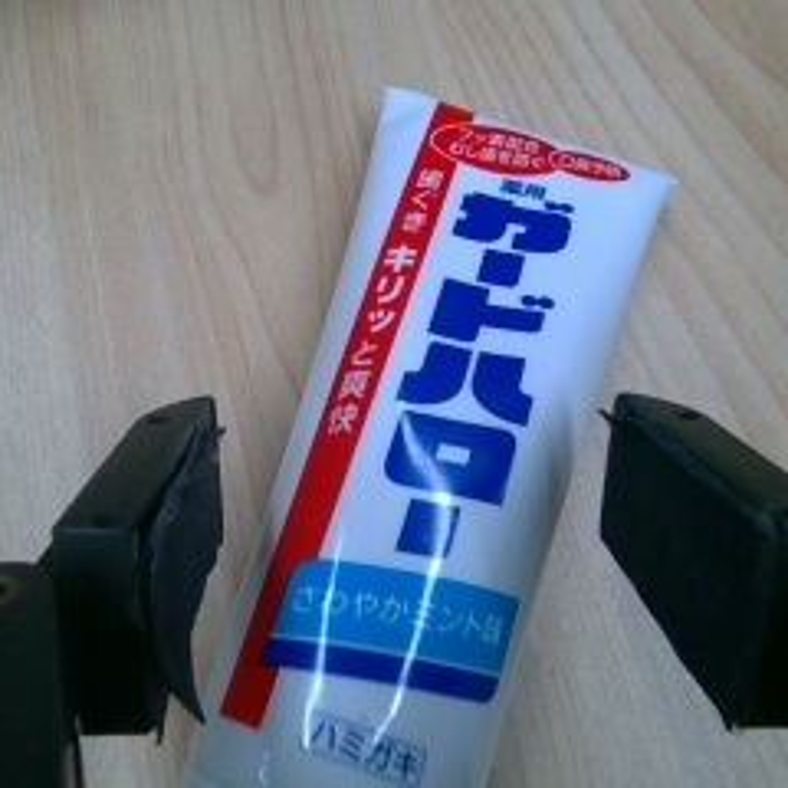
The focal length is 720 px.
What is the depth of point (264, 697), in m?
0.088
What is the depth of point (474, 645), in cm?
9.2
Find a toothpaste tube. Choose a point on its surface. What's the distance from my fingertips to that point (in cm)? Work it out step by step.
Where the fingertips would meet: pixel (410, 435), depth ~ 11.2 cm
Toothpaste tube: pixel (507, 218), depth ~ 12.7 cm
Ahead = object depth - fingertip depth = 12.7 - 11.2 = 1.5 cm
Right of the fingertips ~ 1.8 cm
Down from the fingertips ~ -3.8 cm
Distance = sqrt(ahead**2 + right**2 + down**2) = sqrt(1.5**2 + 1.8**2 + (-3.8)**2) = 4.5 cm
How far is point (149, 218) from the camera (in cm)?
14.5
